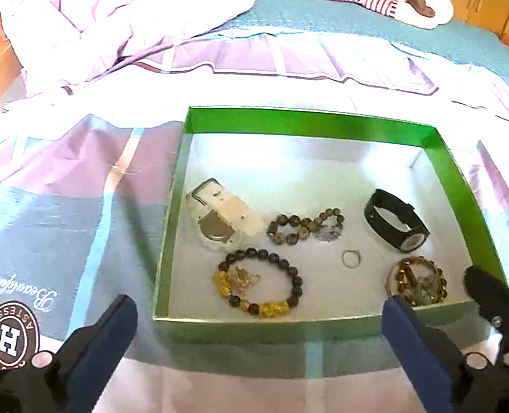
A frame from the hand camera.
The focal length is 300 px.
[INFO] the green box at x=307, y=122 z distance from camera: 30.1 cm
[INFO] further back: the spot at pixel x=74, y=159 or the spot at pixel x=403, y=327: The spot at pixel x=74, y=159
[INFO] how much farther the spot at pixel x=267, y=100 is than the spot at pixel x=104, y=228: 14.0 cm
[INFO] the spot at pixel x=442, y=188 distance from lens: 28.7 cm
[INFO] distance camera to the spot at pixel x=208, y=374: 20.7 cm
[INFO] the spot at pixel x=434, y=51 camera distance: 65.5 cm
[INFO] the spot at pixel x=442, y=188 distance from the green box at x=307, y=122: 16.5 cm
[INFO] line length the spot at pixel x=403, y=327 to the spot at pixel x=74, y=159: 37.5 cm
